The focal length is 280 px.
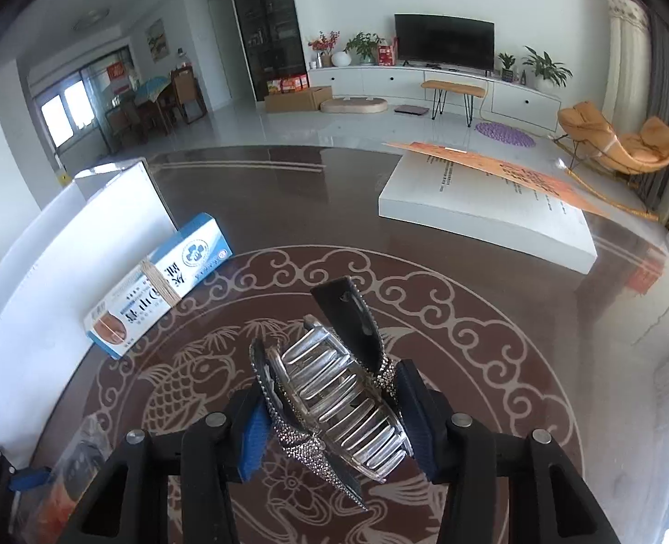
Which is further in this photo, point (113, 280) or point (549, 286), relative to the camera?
point (113, 280)

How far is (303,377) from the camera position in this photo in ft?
0.322

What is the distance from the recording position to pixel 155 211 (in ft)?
0.782

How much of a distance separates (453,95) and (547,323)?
95.90 inches

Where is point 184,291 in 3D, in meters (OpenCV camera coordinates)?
(-0.121, 0.014, 0.205)

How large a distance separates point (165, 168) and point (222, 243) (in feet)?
1.268

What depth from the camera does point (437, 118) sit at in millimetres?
1963

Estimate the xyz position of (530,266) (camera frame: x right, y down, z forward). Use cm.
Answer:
(15.6, -0.7, 18.6)

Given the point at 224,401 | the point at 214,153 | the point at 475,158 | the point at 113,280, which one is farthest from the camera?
the point at 214,153

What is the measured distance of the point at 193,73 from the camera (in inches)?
119.13

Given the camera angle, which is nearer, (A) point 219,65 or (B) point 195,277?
(B) point 195,277

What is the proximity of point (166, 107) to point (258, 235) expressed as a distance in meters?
4.397

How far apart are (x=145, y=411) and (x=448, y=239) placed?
26.2 cm

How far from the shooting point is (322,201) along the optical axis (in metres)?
0.274

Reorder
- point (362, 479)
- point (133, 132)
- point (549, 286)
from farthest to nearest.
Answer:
1. point (133, 132)
2. point (549, 286)
3. point (362, 479)

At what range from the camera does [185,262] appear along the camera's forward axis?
0.648 ft

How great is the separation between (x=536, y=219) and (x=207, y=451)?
10.14 inches

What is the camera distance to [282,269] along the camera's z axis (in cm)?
21.5

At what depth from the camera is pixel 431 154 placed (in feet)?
0.840

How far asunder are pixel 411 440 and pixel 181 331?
17.8cm

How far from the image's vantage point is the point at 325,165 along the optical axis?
1.091 feet

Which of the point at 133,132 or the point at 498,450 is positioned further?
the point at 133,132

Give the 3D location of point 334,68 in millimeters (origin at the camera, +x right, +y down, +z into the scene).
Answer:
(-2, -1999, 2252)
